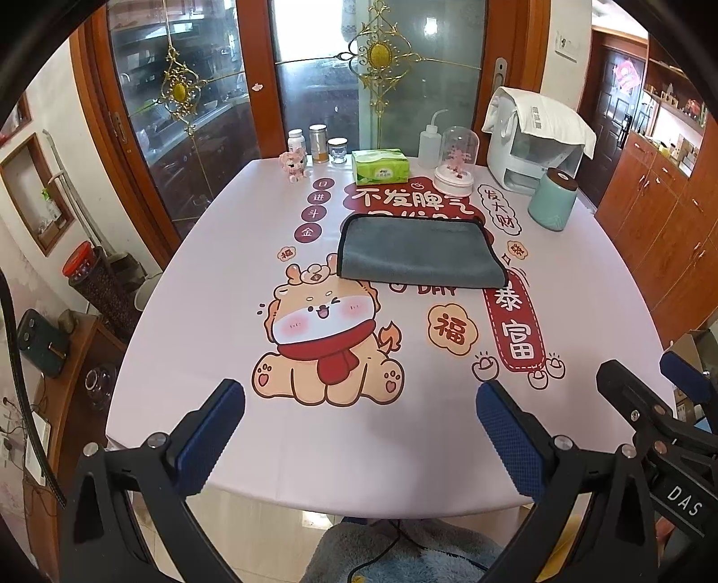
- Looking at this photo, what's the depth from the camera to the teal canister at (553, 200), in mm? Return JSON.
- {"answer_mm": 497}
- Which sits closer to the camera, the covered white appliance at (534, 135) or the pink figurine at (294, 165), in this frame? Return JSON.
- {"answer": "covered white appliance"}
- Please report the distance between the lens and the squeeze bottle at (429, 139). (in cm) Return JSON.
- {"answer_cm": 64.7}
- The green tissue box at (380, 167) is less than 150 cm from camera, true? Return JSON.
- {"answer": true}
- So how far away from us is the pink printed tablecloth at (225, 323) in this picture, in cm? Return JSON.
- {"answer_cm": 41.6}
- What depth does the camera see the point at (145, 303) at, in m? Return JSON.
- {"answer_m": 1.182}
